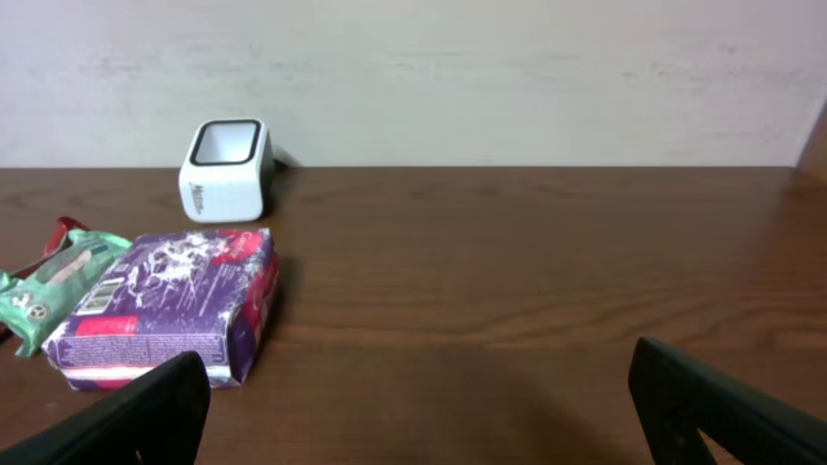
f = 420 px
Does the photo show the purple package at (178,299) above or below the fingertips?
The purple package at (178,299) appears above the fingertips in the photo.
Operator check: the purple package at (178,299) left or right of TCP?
It's left for the purple package at (178,299).
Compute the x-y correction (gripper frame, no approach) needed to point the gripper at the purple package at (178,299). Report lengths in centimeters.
The in-plane displacement from the gripper axis to the purple package at (178,299) amounts to 15.6 centimeters left and 8.7 centimeters down.
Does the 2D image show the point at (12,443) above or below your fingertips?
The point at (12,443) appears below the fingertips in the 2D image.
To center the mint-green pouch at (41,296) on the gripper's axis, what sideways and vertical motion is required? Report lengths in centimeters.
Move the gripper 28.3 centimeters left and 10.6 centimeters down.
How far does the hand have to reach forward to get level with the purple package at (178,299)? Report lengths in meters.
Roughly 0.163 meters.
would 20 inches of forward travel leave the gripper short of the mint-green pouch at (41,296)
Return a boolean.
false
